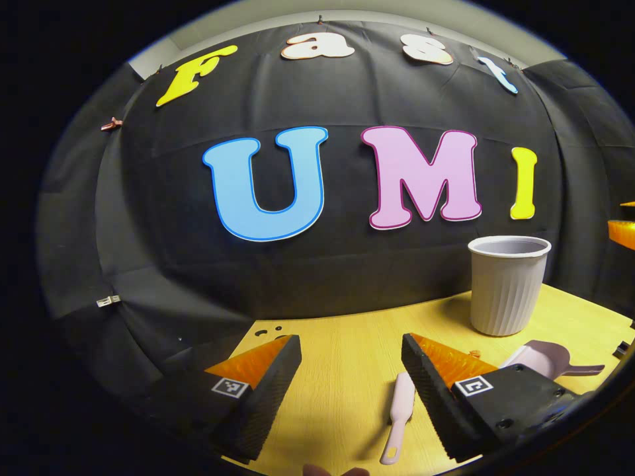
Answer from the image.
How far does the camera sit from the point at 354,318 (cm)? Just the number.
52.3
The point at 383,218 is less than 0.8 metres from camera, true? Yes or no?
Yes.
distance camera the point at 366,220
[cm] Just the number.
44.3
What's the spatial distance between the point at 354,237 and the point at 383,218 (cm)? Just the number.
8.1
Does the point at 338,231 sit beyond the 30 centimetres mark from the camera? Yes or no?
Yes.
